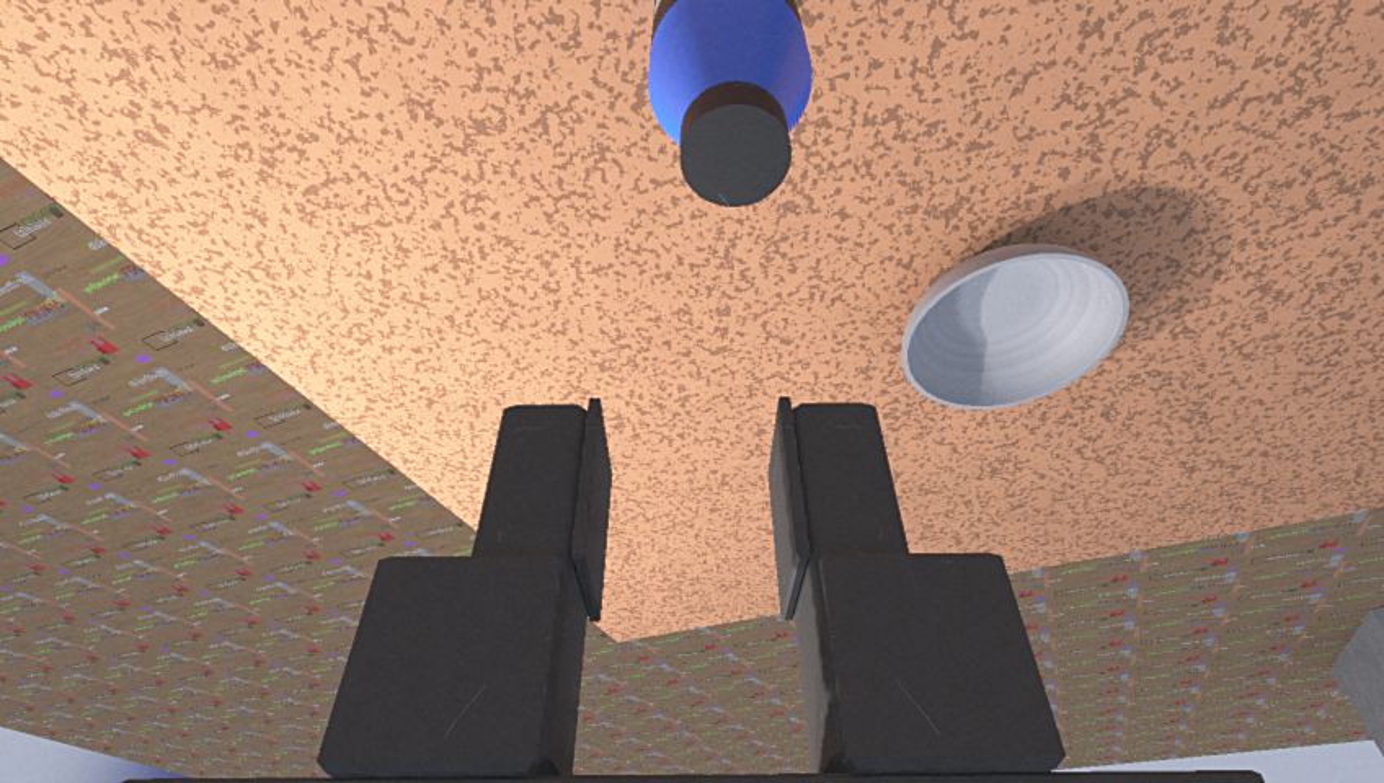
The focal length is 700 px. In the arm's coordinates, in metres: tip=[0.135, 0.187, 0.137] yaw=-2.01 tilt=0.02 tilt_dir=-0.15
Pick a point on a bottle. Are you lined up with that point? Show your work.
Bottle: at (730, 92)
Spot straight below the gripper: (690, 151)
Offset right in the image: about 0.011 m
Offset up in the image: about 0.013 m
Image right, in the arm's axes = (cos(yaw), sin(yaw)) = (cos(-2.01), sin(-2.01)) = (-0.425, -0.905)
Image up, in the arm's axes = (-sin(yaw), cos(yaw)) = (0.905, -0.425)
Move = offset right * image right + offset up * image up = 0.011 * (-0.425, -0.905) + 0.013 * (0.905, -0.425) = (0.007, -0.015) m
Target = tip + move = (0.135, 0.187) + (0.007, -0.015) = (0.142, 0.172) m
Distance to move = sqrt(0.007^2 + (-0.015)^2) = 0.017 m
Lined up (within 0.02 m)? 0.017 < 0.02, so yes
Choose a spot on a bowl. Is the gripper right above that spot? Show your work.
Bowl: at (1012, 327)
Spot straight below the gripper: (690, 151)
Offset right in the image: about 0.192 m
Offset up in the image: about -0.189 m
Image right, in the arm's axes = (cos(yaw), sin(yaw)) = (cos(-2.01), sin(-2.01)) = (-0.425, -0.905)
Image up, in the arm's axes = (-sin(yaw), cos(yaw)) = (0.905, -0.425)
Move = offset right * image right + offset up * image up = 0.192 * (-0.425, -0.905) + (-0.189) * (0.905, -0.425) = (-0.253, -0.093) m
Target = tip + move = (0.135, 0.187) + (-0.253, -0.093) = (-0.118, 0.094) m
Distance to move = sqrt((-0.253)^2 + (-0.093)^2) = 0.270 m
Lined up (within 0.02 m)? 0.270 >= 0.02, so no
